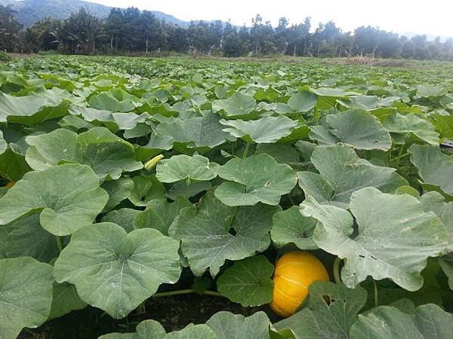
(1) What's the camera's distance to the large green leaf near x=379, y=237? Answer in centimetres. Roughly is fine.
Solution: 126 centimetres
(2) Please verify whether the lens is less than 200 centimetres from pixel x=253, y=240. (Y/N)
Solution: Y
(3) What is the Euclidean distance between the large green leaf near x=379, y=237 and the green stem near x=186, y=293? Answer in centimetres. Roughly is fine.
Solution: 57 centimetres
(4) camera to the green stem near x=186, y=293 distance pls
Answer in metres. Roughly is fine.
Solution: 1.50 metres
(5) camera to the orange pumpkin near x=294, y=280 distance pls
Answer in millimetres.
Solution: 1362 millimetres
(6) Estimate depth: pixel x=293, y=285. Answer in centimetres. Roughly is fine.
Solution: 136 centimetres
